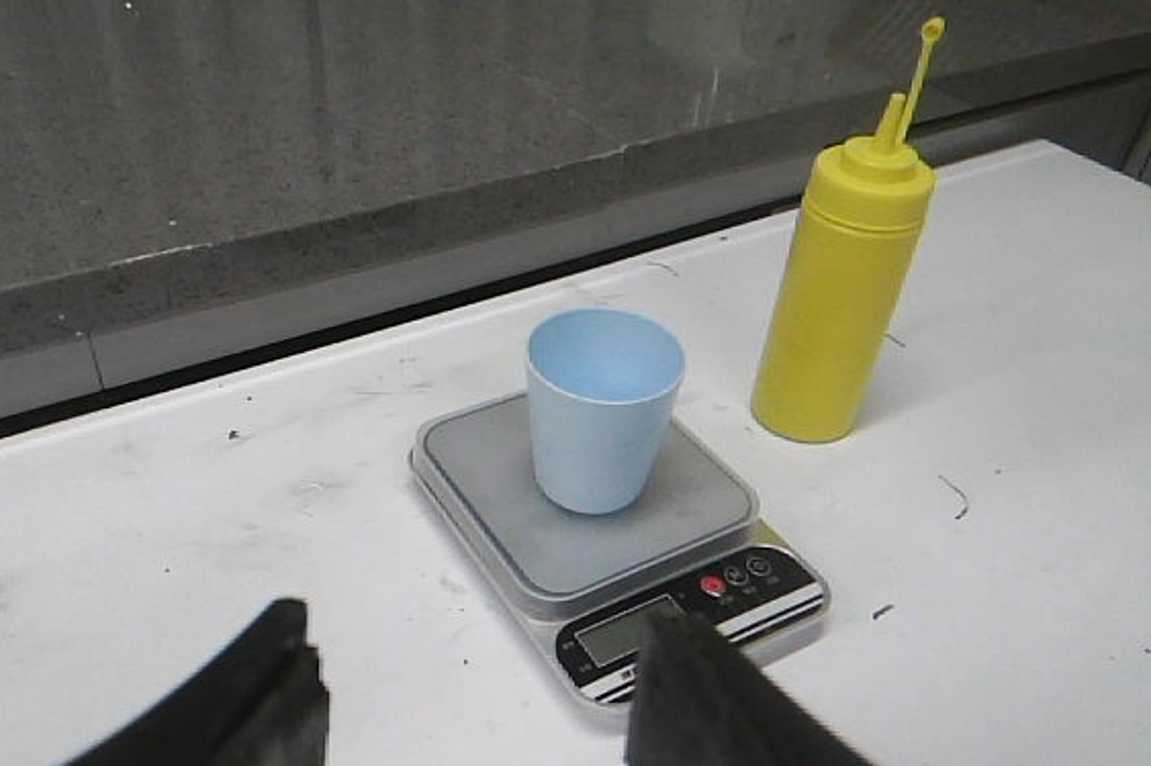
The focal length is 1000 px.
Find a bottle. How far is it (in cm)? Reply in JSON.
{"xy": [867, 195], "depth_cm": 50.4}
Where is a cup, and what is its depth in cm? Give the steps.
Position in the image: (604, 368)
Edge pixels: (605, 309), (605, 513)
Span in the image = 513 - 309 = 204 px
Real span ≈ 10.1 cm
Depth = focal length * real span / span in the image = 1000 * 10.1 / 204 = 49.5 cm
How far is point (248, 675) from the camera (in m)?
0.097
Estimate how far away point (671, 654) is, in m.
0.111
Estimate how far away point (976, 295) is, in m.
0.747
